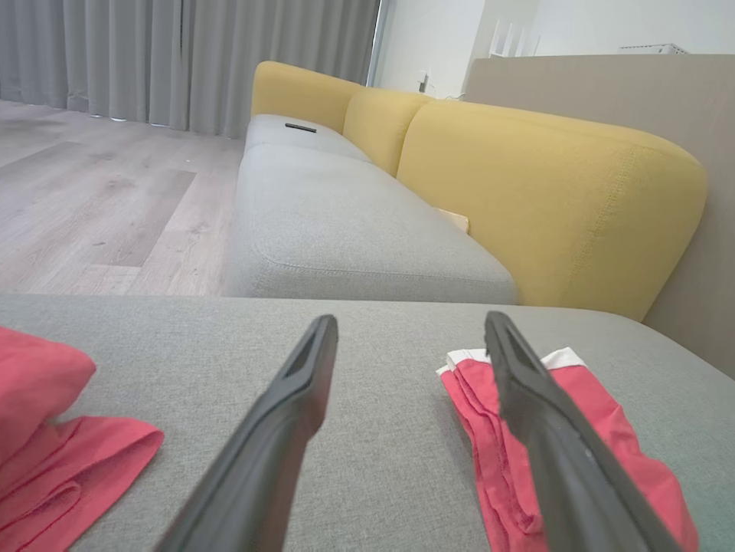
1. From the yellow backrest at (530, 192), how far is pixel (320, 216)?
Around 479 millimetres.
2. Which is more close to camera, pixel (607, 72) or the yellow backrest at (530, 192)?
The yellow backrest at (530, 192).
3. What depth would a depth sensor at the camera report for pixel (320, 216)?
Around 760 millimetres.
